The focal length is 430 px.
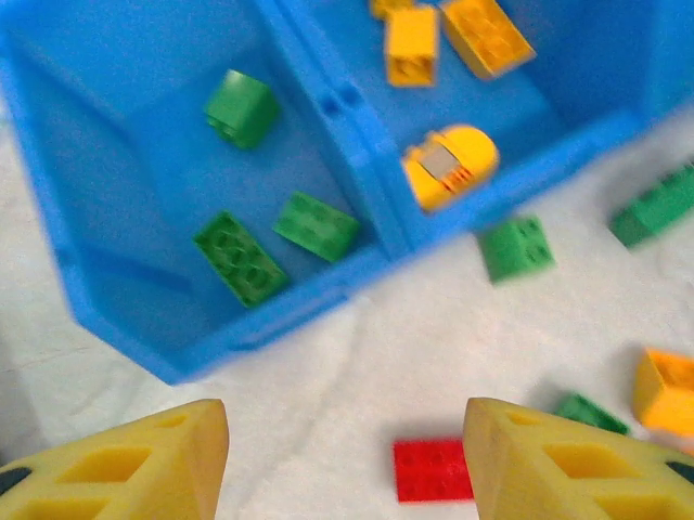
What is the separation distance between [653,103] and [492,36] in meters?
0.116

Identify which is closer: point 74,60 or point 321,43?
point 321,43

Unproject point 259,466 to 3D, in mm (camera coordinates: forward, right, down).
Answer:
(270, -52, 131)

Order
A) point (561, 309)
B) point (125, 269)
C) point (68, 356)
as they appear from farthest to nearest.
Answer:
point (68, 356), point (561, 309), point (125, 269)

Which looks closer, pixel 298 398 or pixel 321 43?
pixel 321 43

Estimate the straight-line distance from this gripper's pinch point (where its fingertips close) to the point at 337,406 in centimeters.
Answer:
18.7

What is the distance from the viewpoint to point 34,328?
31.7cm

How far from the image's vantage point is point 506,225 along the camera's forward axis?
254mm

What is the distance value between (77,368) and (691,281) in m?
0.410

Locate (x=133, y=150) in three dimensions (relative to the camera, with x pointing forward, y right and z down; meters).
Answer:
(0.334, -0.164, -0.088)

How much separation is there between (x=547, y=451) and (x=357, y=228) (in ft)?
0.703

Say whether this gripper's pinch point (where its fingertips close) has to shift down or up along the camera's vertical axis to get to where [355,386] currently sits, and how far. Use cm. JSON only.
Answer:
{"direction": "down", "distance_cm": 4.4}

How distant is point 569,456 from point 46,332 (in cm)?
35.6

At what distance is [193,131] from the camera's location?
0.330 m

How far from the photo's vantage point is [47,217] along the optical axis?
0.677 ft

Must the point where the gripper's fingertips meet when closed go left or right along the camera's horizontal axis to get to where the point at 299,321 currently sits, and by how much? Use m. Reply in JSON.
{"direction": "left", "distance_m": 0.026}

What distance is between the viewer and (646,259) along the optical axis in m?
0.261

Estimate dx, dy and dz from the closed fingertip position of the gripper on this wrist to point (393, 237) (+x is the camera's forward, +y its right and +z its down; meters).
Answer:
(0.124, 0.026, -0.047)

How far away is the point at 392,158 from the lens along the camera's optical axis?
0.188 metres

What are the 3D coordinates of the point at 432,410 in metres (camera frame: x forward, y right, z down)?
(0.261, 0.056, 0.092)

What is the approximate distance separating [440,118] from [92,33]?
240mm

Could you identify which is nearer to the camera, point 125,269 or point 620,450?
point 620,450

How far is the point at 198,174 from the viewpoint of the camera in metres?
0.321

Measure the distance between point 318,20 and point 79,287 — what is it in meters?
0.267

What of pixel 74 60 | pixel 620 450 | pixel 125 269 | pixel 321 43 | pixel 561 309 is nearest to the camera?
pixel 620 450

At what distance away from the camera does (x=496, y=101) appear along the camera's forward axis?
29.6cm

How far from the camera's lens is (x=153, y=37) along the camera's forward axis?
301 mm
